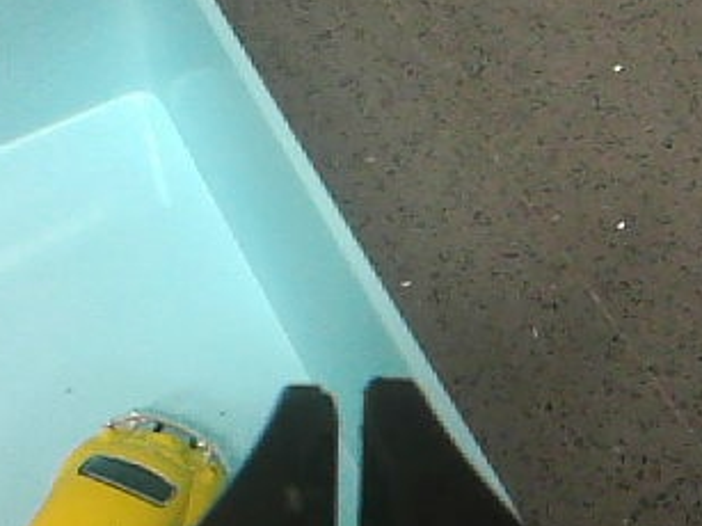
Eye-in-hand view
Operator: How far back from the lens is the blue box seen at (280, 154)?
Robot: 28.7 centimetres
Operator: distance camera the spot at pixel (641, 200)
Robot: 39.1 centimetres
